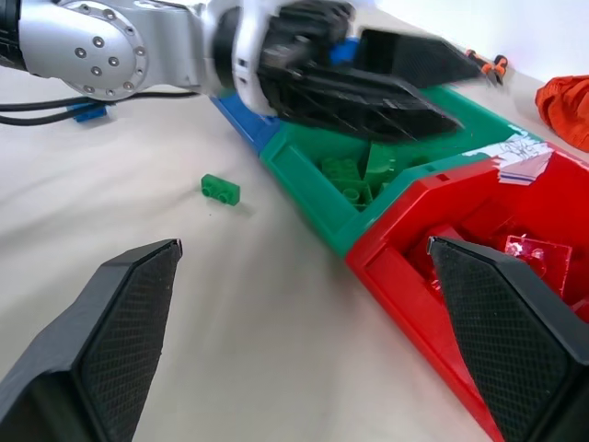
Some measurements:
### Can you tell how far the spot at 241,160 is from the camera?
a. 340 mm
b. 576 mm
a.

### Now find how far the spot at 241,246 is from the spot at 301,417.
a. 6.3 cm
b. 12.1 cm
b.

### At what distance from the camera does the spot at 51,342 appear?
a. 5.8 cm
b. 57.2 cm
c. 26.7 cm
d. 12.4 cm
a.

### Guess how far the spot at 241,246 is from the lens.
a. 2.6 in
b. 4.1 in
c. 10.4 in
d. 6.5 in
c.

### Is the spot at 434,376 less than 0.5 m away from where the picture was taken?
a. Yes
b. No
a.

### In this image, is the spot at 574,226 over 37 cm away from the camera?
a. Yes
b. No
b.

